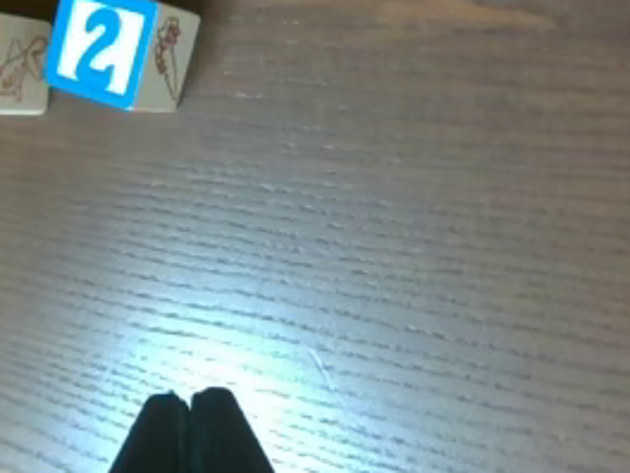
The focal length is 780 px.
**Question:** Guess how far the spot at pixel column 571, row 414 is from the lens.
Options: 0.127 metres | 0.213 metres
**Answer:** 0.213 metres

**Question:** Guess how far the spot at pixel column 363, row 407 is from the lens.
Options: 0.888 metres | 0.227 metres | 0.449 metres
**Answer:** 0.227 metres

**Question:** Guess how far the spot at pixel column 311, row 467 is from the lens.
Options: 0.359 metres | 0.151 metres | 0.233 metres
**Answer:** 0.233 metres

